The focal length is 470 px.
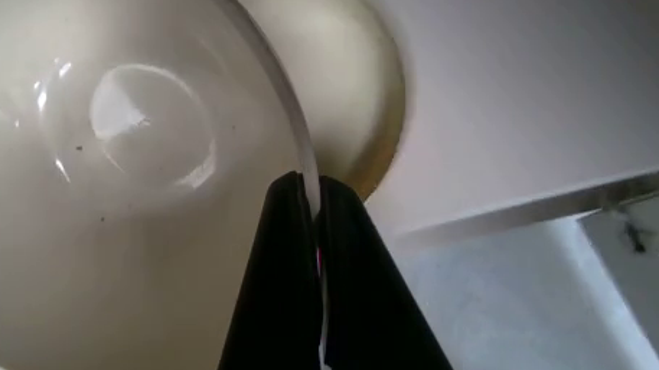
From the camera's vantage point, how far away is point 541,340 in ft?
1.868

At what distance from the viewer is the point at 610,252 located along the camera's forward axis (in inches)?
17.47

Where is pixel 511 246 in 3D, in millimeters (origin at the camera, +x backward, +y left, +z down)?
(-596, -217, 76)

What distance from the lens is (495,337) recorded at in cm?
58.3

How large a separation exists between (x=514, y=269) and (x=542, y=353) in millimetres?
99

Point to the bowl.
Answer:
(62, 161)

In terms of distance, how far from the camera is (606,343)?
1.807 feet

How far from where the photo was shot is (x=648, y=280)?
40.4 cm

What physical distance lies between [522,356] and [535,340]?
0.94 inches

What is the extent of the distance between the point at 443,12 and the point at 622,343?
46.2cm

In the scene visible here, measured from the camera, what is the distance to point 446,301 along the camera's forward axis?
0.603 m

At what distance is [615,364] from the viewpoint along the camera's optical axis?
54.5 cm

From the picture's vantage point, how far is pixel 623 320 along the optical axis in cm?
55.2

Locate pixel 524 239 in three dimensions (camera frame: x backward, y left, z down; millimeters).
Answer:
(-594, -231, 67)

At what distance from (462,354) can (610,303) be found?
172 millimetres
